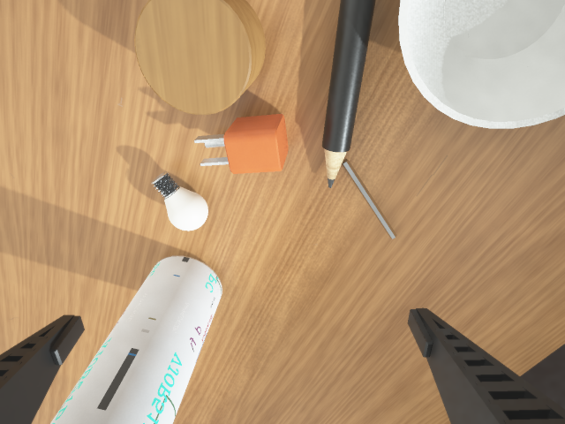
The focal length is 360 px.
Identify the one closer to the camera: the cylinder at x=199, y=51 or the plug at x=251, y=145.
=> the cylinder
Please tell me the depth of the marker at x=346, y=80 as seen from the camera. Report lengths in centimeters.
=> 16.8 cm
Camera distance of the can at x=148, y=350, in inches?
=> 7.5 in
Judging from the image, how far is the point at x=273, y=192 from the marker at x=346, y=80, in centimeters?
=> 8.0 cm
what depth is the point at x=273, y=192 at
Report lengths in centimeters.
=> 22.2 cm
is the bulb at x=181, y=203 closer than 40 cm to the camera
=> yes
